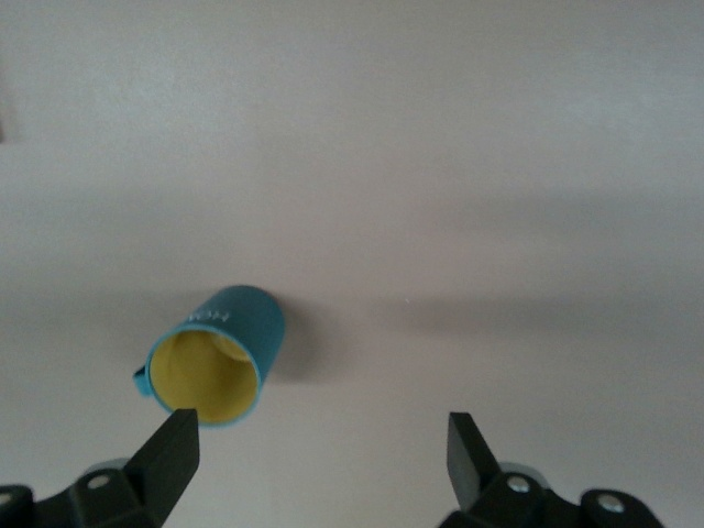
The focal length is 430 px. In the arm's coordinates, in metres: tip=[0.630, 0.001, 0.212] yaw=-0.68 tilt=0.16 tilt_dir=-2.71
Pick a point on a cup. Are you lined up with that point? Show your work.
Cup: at (209, 365)
Going straight down, the gripper lands at: (356, 272)
Error right in the image: about -0.129 m
Error up in the image: about -0.080 m
Image right, in the arm's axes = (cos(yaw), sin(yaw)) = (cos(-0.68), sin(-0.68)) = (0.778, -0.629)
Image up, in the arm's axes = (-sin(yaw), cos(yaw)) = (0.629, 0.778)
Move = error right * image right + error up * image up = -0.129 * (0.778, -0.629) + (-0.080) * (0.629, 0.778) = (-0.151, 0.019) m
Target = tip + move = (0.630, 0.001) + (-0.151, 0.019) = (0.479, 0.020) m
Length of the move = sqrt((-0.151)^2 + 0.019^2) = 0.152 m
Lined up (within 0.02 m)? 0.152 >= 0.02, so no
